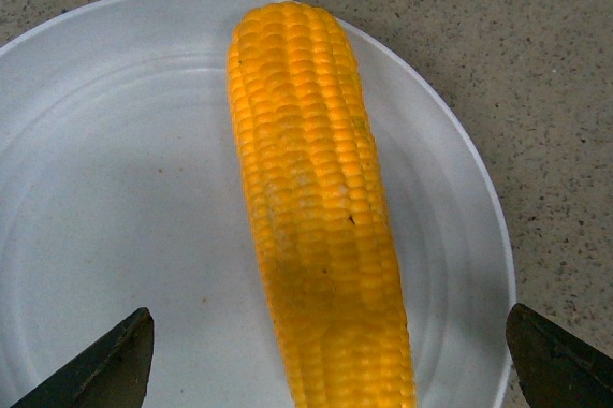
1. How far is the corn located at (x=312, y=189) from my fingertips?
Roughly 45mm
